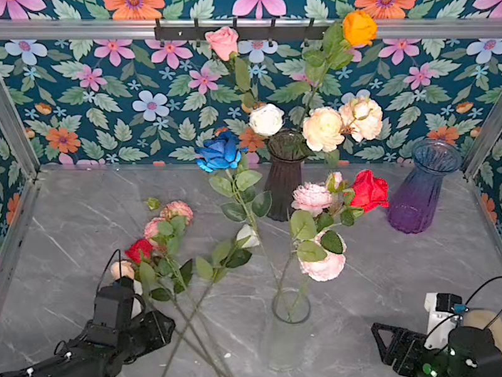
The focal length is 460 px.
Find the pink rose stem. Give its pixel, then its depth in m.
(223, 41), 0.845 m
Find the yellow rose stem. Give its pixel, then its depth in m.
(359, 27), 0.861 m
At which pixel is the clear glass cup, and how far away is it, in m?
(291, 310), 0.789 m
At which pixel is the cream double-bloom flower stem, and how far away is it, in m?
(325, 128), 0.776 m
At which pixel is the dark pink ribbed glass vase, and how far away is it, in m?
(284, 150), 0.930 m
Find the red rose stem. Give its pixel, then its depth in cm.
(370, 192), 59.5 cm
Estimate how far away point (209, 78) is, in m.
1.052
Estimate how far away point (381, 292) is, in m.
0.996
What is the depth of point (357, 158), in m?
1.244
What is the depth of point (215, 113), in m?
1.131
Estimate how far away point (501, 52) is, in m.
1.003
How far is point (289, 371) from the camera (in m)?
0.881
